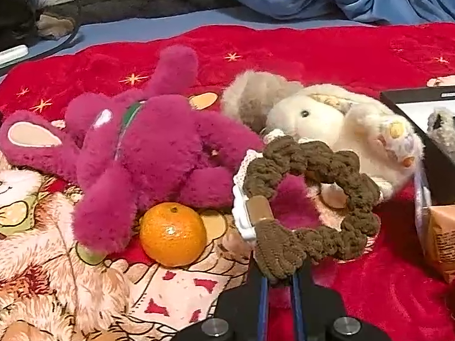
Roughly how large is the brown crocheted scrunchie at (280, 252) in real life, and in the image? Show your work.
True size ≈ 4.8 cm
Opposite edges: (303, 142), (323, 258)
Size in pixels = sqrt((323 - 303)^2 + (258 - 142)^2) = 118 px
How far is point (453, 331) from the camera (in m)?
0.16
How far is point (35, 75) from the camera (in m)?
0.38
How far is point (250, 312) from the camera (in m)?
0.09
